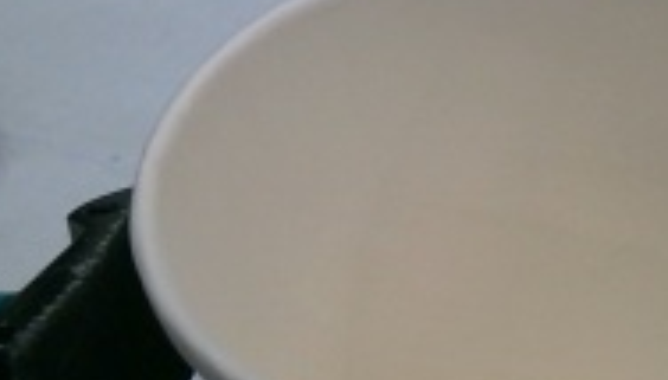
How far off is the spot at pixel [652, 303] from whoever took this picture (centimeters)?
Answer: ~10.8 centimeters.
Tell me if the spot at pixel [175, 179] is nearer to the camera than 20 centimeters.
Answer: Yes.
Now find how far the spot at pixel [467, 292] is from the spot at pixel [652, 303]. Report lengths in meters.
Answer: ~0.028 meters.
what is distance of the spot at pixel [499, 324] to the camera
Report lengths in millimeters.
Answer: ~125 millimeters.
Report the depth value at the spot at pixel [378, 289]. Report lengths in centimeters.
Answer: ~10.7 centimeters.
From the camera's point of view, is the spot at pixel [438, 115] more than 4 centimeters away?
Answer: Yes.
